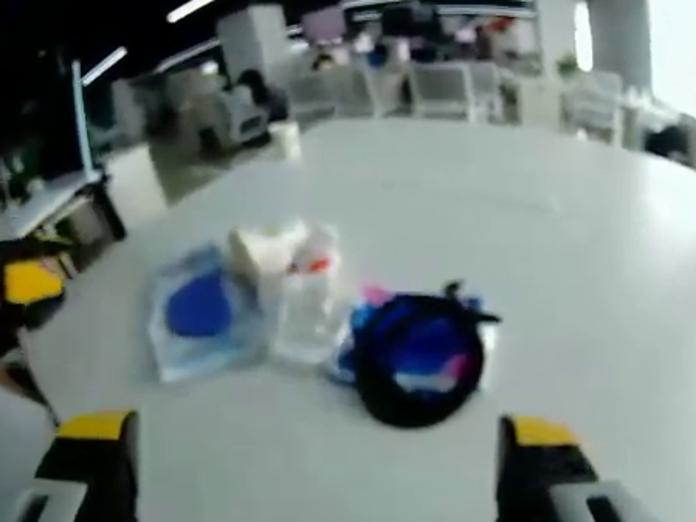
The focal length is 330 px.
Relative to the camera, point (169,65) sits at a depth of 4.27m.
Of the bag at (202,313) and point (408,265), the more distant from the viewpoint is point (408,265).
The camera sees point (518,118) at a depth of 2.49m.
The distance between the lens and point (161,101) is 4.49m.
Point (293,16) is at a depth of 4.43m.
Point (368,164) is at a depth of 0.67m.
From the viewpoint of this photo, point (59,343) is 0.32m away.
